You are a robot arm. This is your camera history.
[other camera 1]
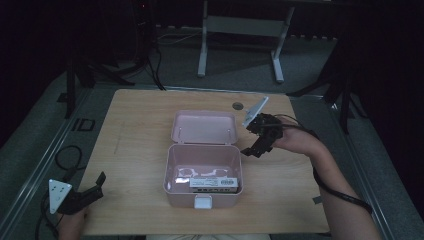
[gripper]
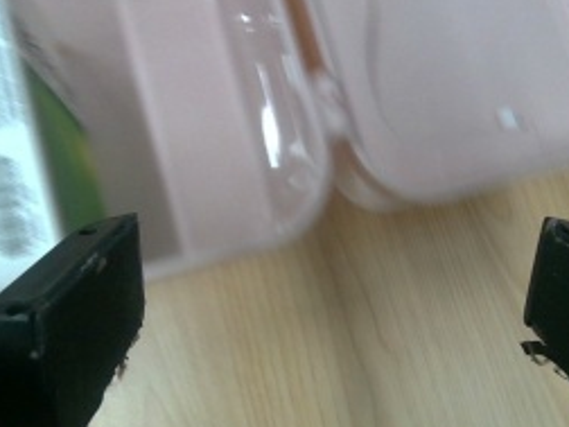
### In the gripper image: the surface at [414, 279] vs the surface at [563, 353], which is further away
I think the surface at [414, 279].

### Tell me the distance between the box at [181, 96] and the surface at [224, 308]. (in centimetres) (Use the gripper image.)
I get 12.2 cm.

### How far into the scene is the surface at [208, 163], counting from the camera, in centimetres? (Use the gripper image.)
Its depth is about 27.7 cm.

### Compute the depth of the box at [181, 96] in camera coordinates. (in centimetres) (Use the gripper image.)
That's 28.0 cm.

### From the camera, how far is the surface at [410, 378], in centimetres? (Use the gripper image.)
27.4 cm, roughly.

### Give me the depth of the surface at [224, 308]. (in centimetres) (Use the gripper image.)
It's roughly 26.9 cm from the lens.

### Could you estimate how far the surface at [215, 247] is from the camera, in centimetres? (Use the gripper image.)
About 27.1 cm.

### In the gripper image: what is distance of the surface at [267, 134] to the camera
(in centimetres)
That's 28.2 cm.

